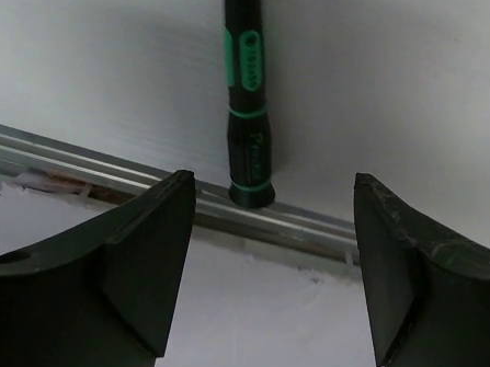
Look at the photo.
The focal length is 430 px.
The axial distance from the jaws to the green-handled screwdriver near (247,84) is 2 centimeters.
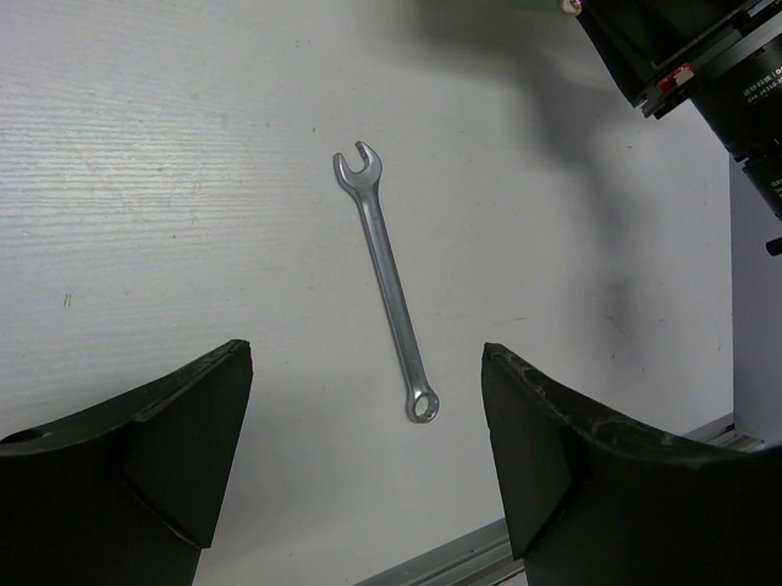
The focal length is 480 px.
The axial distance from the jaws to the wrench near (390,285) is 12 centimeters.
